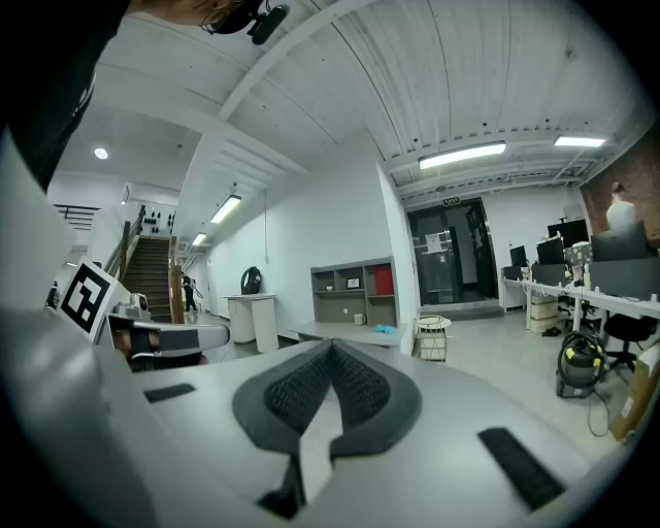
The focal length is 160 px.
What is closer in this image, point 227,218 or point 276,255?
point 276,255

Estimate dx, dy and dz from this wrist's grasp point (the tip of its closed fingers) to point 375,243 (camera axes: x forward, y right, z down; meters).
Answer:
(1.370, 0.404, -0.234)

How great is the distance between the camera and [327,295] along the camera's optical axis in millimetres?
1747

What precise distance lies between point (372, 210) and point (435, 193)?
265.2cm

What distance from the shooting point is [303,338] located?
1.45 metres

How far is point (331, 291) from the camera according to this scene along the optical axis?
158.5 centimetres

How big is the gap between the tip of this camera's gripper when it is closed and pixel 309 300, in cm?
188.6

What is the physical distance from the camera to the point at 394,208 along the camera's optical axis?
6.169 ft

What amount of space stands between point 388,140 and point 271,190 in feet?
6.71

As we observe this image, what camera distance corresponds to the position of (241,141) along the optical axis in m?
1.33

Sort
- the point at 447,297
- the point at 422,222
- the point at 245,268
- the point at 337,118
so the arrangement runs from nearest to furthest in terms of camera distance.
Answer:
the point at 337,118
the point at 245,268
the point at 447,297
the point at 422,222

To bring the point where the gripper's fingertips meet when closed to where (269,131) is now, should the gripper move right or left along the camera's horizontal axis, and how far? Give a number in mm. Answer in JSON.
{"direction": "left", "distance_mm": 756}

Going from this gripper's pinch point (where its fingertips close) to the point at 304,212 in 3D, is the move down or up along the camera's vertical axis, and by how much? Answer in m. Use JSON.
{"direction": "up", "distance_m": 0.723}

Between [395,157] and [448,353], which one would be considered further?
[395,157]

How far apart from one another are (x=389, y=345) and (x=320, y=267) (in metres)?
1.14

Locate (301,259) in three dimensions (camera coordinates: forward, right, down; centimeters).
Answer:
(202.2, -44.0, -4.1)

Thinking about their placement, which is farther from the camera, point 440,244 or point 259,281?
point 440,244

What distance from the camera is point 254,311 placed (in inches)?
71.66

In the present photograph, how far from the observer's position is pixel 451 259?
10.625 feet

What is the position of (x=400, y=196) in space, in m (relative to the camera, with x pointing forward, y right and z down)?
(2.981, 1.376, -1.387)

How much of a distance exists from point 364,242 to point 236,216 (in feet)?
10.88

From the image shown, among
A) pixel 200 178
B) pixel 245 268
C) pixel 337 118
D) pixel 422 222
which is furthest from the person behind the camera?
pixel 422 222

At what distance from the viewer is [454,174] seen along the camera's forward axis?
2100 millimetres

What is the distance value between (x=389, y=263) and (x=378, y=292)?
0.924 ft

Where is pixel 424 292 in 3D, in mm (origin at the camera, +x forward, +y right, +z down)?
(3534, 2226, 746)

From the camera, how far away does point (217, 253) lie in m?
4.03

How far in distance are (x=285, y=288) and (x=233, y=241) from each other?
7.201 ft
